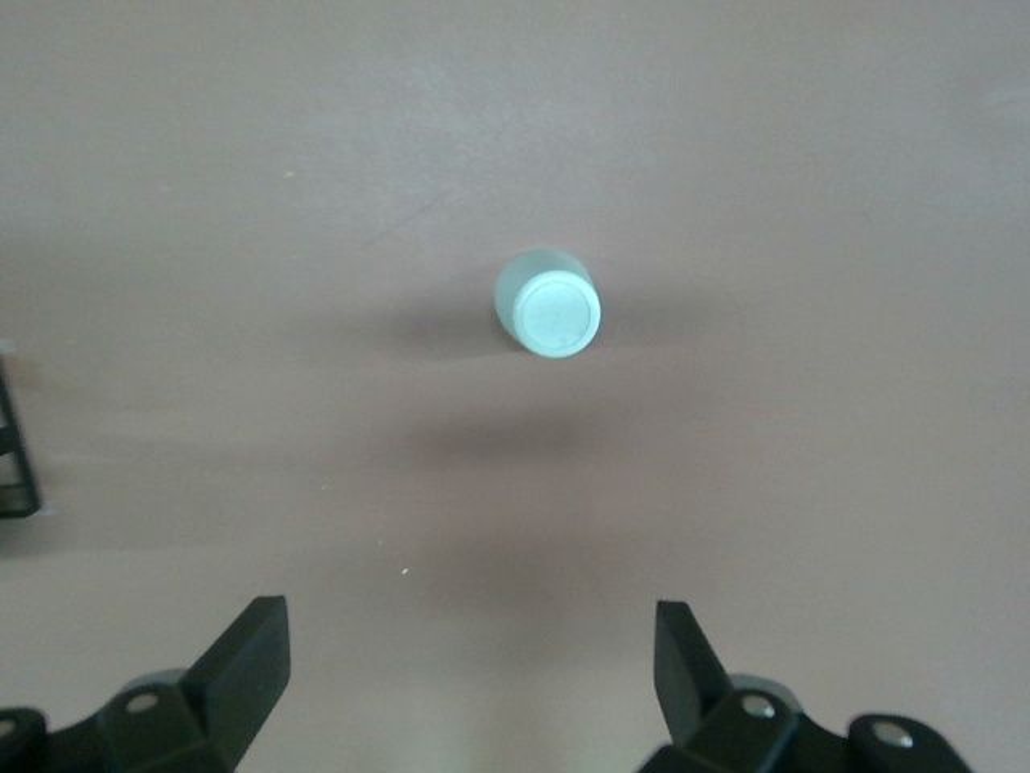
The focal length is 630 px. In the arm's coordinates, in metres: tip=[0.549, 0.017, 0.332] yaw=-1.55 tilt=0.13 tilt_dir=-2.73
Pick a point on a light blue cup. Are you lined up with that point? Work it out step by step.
Light blue cup: pixel (544, 297)
Spot straight below the gripper: (479, 366)
Offset right in the image ≈ 0.041 m
Offset up in the image ≈ 0.061 m
Image right, in the arm's axes = (cos(yaw), sin(yaw)) = (cos(-1.55), sin(-1.55)) = (0.021, -1.000)
Image up, in the arm's axes = (-sin(yaw), cos(yaw)) = (1.000, 0.021)
Move = offset right · image right + offset up · image up = 0.041 · (0.021, -1.000) + 0.061 · (1.000, 0.021) = (0.062, -0.040) m
Goal = tip + move = (0.549, 0.017) + (0.062, -0.040) = (0.611, -0.023) m
Distance to move = √(0.062² + (-0.040)²) = 0.074 m
Lined up (within 0.02 m)? 0.074 ≥ 0.02, so no
